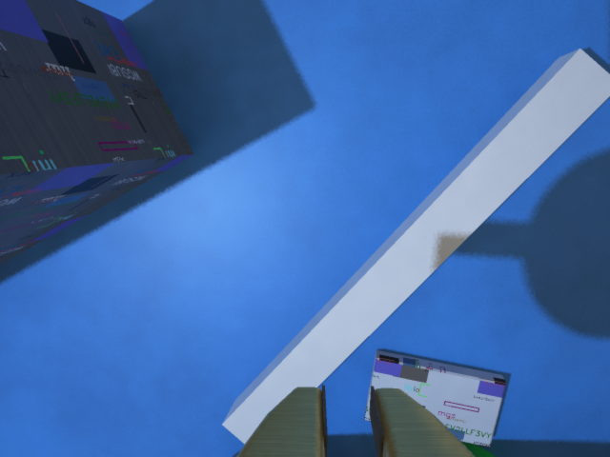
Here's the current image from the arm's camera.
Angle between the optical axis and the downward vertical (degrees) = 15 degrees
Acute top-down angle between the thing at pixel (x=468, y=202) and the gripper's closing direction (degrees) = 50 degrees
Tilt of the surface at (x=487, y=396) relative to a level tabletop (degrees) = 0 degrees
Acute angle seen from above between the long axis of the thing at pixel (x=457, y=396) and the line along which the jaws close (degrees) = 7 degrees
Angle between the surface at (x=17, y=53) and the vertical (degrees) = 0 degrees
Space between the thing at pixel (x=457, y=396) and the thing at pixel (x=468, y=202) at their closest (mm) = 14 mm
